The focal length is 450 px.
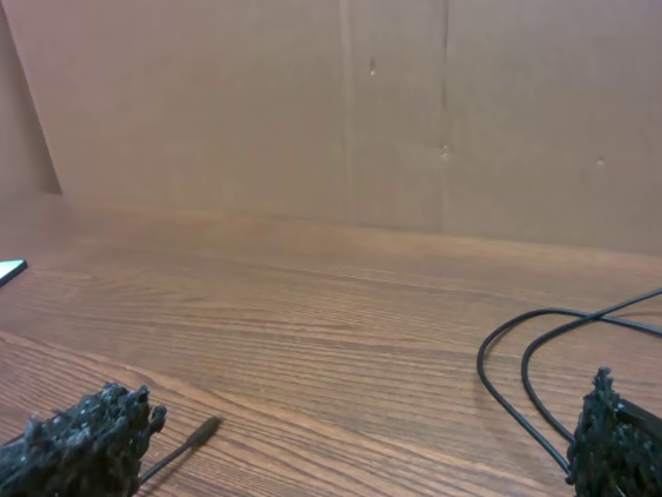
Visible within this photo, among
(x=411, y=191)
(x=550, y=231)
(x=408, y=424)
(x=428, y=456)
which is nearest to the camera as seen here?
(x=428, y=456)

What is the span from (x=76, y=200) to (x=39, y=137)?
0.572ft

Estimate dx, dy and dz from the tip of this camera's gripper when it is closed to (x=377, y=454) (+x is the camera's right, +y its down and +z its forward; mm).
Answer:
(25, 108, 213)

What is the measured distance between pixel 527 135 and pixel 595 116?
0.255 feet

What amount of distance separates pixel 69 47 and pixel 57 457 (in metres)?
0.946

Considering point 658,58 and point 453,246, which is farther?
point 453,246

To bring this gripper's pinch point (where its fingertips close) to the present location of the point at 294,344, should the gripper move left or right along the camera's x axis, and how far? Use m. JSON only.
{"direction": "left", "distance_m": 0.041}

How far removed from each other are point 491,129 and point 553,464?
408 millimetres

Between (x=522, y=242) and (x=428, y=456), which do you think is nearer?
(x=428, y=456)

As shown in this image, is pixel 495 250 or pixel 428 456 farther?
pixel 495 250

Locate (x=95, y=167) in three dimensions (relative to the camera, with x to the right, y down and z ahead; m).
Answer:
(-0.463, -0.160, 0.918)

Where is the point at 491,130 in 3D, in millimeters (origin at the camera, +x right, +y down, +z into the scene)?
(207, -151, 559)

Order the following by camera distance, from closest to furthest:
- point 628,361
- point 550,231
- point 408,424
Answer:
1. point 408,424
2. point 628,361
3. point 550,231

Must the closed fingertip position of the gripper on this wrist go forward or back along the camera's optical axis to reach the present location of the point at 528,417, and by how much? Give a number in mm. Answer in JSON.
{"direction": "forward", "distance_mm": 226}

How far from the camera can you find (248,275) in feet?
1.876

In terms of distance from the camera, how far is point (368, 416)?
13.38 inches

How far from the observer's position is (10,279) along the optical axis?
621 millimetres

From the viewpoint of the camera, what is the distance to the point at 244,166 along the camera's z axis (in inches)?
29.71

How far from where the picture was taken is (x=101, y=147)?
88.9 centimetres

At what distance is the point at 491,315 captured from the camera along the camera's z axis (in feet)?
1.449

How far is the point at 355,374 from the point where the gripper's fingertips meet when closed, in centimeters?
29.9

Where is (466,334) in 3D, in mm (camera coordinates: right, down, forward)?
(130, 82, 418)

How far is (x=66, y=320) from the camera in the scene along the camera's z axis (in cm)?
51.1

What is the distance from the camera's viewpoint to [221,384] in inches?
15.40

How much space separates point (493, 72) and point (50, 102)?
83.1 centimetres

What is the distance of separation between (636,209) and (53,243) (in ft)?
2.746

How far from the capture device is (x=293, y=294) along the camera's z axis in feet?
1.699
